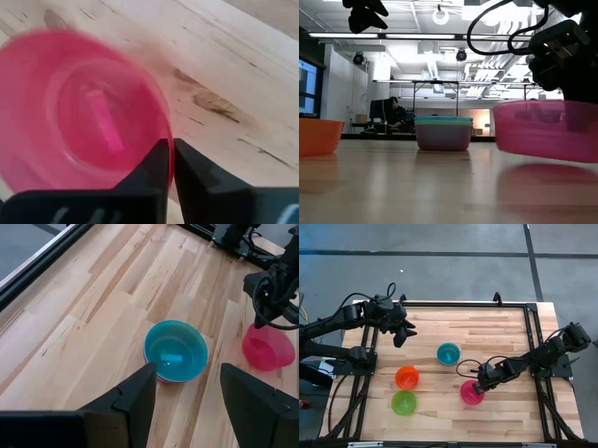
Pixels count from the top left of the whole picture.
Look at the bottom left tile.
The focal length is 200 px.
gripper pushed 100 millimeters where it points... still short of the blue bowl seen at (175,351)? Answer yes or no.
yes
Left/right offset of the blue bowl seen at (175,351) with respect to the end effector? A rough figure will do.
Centering the tool tip on the blue bowl seen at (175,351) calls for a sideways translation of 8 millimeters left.
